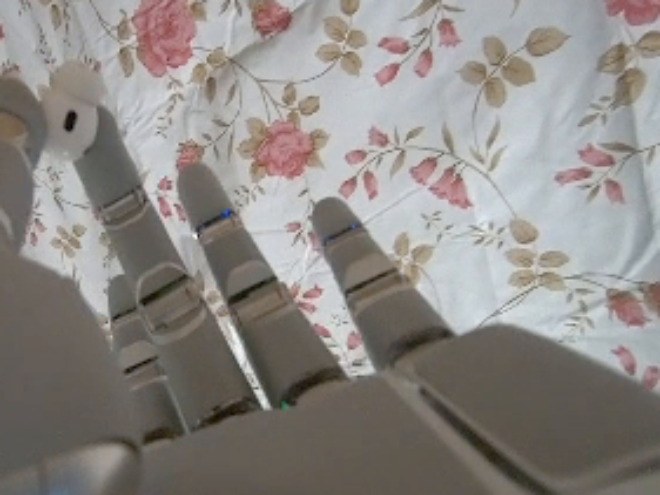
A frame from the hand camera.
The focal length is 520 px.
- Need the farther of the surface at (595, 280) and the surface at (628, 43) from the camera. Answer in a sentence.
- The surface at (595, 280) is further.
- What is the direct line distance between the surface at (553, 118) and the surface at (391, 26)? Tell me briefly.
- About 14.1 cm.
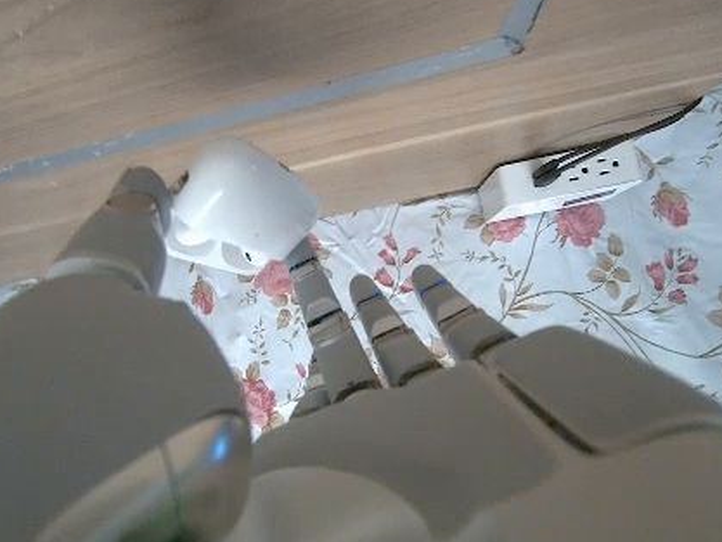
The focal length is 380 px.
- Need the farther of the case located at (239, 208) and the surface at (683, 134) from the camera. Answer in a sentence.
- The surface at (683, 134) is further.
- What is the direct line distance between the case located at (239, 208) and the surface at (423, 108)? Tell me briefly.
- About 21.3 cm.
